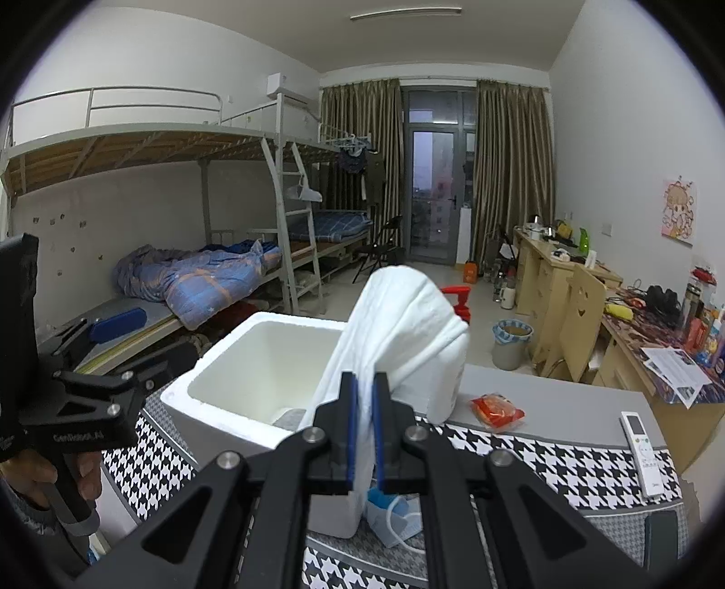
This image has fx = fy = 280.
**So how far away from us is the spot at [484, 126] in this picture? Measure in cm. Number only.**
276

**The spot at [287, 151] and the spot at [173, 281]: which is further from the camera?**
spot at [287, 151]

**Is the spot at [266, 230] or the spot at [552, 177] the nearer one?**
spot at [266, 230]

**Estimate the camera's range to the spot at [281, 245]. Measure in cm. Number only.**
203

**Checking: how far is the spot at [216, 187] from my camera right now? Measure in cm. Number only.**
231

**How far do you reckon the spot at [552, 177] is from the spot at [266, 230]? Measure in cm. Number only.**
338

